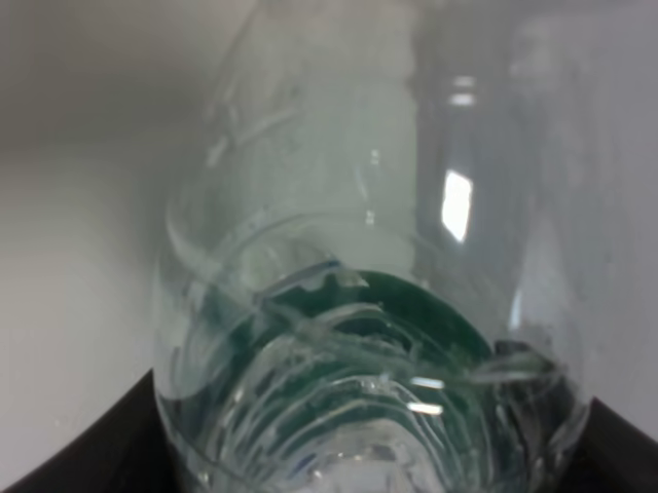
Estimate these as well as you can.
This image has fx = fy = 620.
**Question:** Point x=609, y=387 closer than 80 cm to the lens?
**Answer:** yep

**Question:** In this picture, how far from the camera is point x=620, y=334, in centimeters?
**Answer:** 35.1 cm

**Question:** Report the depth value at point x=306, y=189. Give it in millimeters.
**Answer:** 272 mm

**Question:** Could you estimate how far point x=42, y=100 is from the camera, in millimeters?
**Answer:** 211 mm

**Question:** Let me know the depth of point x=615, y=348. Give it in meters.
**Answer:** 0.352 m

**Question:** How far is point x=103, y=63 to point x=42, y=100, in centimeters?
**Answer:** 2.7 cm

